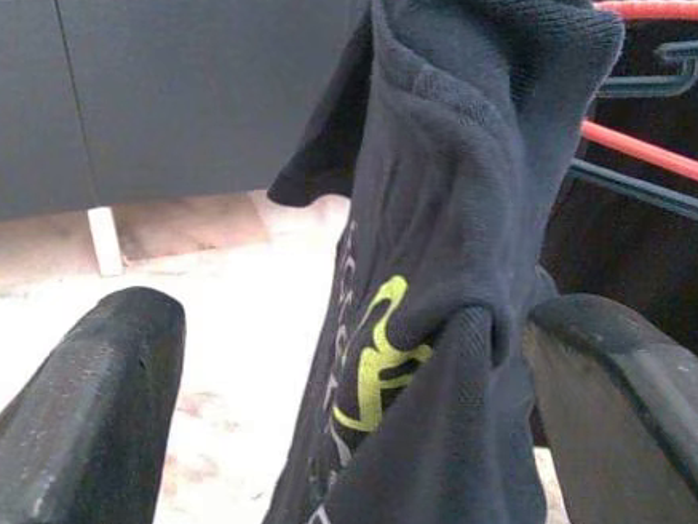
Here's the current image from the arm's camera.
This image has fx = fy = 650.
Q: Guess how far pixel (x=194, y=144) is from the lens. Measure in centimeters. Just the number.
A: 93.2
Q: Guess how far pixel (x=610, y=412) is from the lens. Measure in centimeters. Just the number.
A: 7.7
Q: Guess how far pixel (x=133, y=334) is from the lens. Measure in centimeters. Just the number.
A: 7.7
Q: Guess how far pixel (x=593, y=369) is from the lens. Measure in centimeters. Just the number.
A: 8.1
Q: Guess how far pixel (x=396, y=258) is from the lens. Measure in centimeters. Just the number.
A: 15.2
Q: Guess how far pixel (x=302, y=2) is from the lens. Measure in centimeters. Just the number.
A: 85.8
